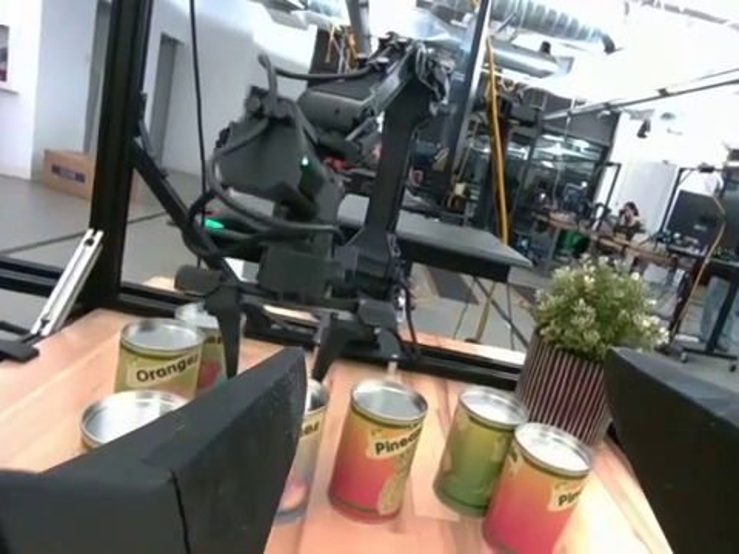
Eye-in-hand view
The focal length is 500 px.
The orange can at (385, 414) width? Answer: Approx. 6.1cm.
